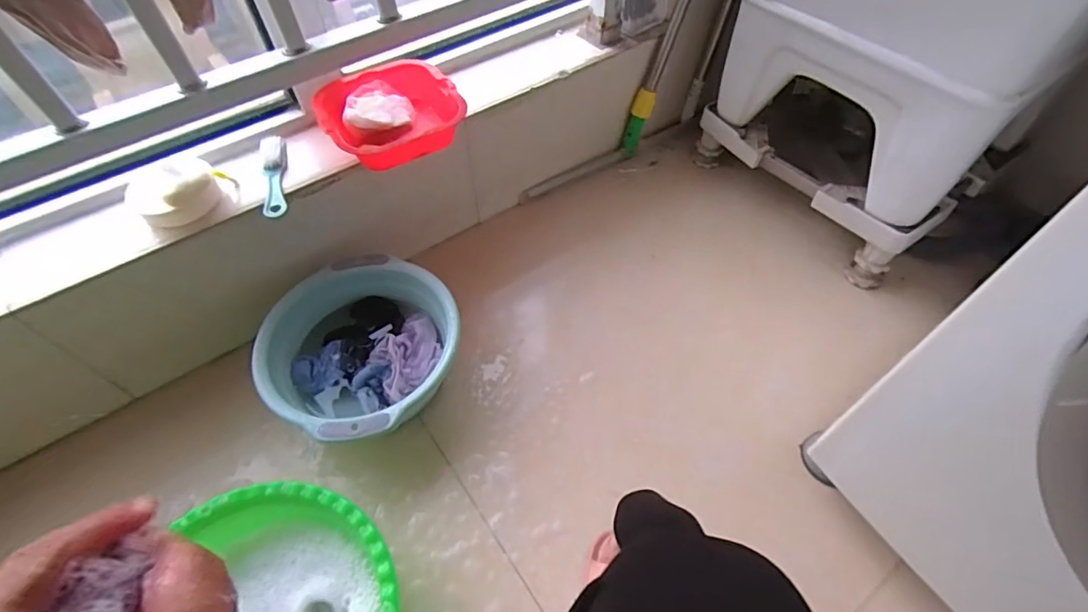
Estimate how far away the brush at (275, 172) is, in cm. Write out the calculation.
Edge pixels: (273, 136), (275, 218)
Real span parallel to the image plane: about 11.1 cm
Span in pixels = sqrt((275 - 273)^2 + (218 - 136)^2) = 82 px
Focal length: about 530 px
Depth = focal length * real span / span in pixels = 530 * 11.1 / 82 = 71.7 cm
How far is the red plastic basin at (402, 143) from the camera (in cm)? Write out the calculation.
Edge pixels: (326, 134), (456, 86)
Real span parallel to the image plane: about 20.2 cm
Span in pixels = sqrt((456 - 326)^2 + (134 - 86)^2) = 139 px
Depth = focal length * real span / span in pixels = 530 * 20.2 / 139 = 77.0 cm
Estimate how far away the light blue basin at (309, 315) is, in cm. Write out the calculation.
Edge pixels: (252, 349), (456, 349)
Real span parallel to the image plane: about 29.4 cm
Span in pixels = 456 - 252 = 204 px
Depth = focal length * real span / span in pixels = 530 * 29.4 / 204 = 76.4 cm
